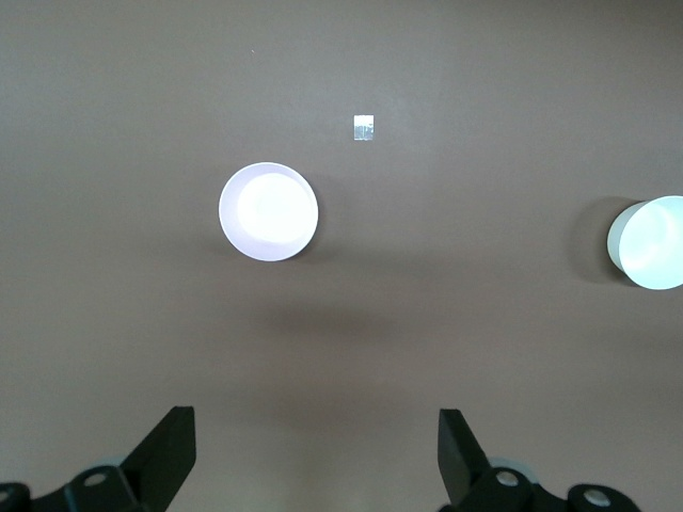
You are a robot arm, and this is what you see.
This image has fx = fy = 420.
The distance separating the white bowl seen at (x=267, y=205) from the fingertips is 40.8cm.
The forward distance from the fingertips along the tool axis to the small white square is 37.3cm.
Relative to the gripper, the small white square is on the right.
In the end effector's frame, the small white square's up/down displacement from the approach line is 20.3cm up.
